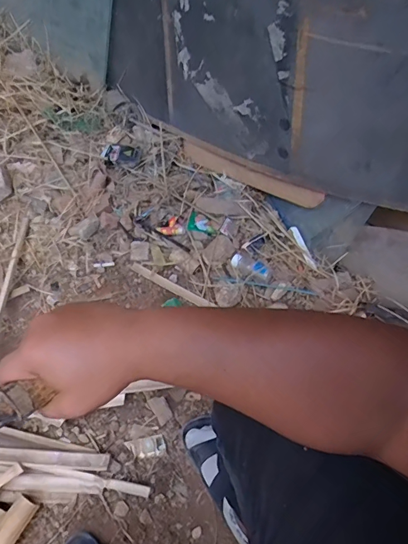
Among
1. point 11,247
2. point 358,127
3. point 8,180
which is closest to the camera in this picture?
point 358,127

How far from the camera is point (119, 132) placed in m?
1.16

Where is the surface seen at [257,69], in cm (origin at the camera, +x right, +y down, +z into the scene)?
(10.7, -40.6, 83.2)

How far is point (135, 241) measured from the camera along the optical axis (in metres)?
1.04

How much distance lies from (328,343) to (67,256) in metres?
0.85

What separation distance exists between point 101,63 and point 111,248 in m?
0.66

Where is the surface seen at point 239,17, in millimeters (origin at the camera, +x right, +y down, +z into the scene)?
(71, -503, 819)

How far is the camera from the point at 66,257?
1.03 m

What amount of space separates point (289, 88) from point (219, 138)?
273 millimetres

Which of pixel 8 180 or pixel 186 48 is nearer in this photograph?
pixel 186 48

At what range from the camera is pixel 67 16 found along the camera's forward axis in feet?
4.33

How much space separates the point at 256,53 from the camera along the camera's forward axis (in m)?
0.82

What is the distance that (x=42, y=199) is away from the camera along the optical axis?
1.13 m

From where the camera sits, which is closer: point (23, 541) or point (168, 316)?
point (168, 316)

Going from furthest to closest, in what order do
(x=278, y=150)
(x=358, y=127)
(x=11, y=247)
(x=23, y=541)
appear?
1. (x=11, y=247)
2. (x=278, y=150)
3. (x=358, y=127)
4. (x=23, y=541)

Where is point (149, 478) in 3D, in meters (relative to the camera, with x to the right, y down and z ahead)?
(-0.098, 0.370, 0.742)

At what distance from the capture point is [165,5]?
1000mm

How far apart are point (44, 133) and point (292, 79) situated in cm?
81.5

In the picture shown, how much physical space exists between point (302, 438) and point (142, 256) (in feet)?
2.44

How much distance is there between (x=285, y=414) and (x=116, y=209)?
889mm

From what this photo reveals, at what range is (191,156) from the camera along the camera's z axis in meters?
1.16

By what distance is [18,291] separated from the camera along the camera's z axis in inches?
37.82

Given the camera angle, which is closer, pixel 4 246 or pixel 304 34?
pixel 304 34
